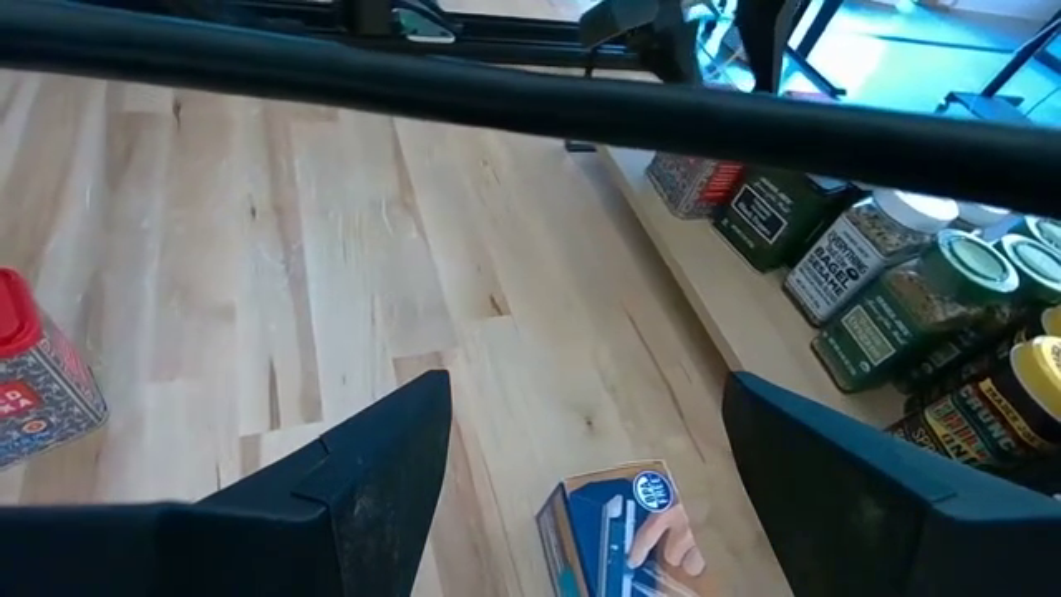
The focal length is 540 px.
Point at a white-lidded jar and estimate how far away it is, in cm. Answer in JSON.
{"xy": [889, 224], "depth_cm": 31.7}
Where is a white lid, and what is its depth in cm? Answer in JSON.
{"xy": [922, 213], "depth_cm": 30.1}
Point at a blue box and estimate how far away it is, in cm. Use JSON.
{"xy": [614, 521], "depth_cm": 24.5}
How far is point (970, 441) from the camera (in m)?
0.26
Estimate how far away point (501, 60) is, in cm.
60.6
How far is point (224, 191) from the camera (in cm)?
39.4
